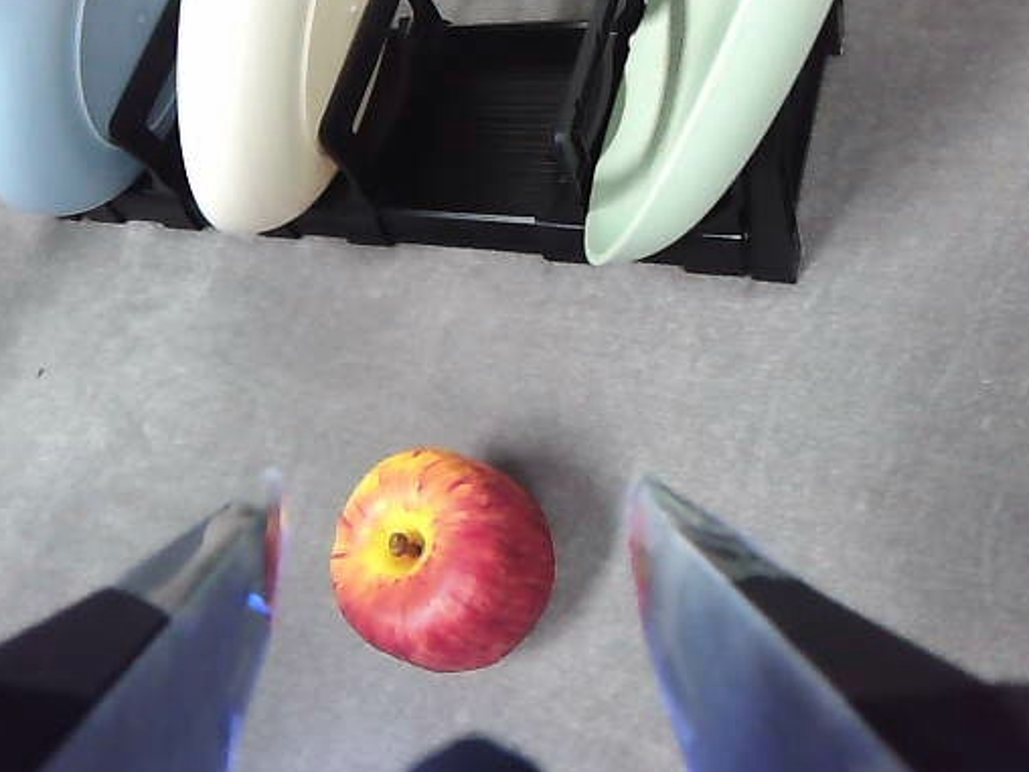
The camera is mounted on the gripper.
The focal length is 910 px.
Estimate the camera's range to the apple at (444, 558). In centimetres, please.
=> 27.6 cm
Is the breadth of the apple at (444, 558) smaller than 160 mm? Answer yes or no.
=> yes
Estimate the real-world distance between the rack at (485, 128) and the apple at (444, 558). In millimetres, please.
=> 220 mm
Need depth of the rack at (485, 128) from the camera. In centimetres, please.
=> 42.3 cm
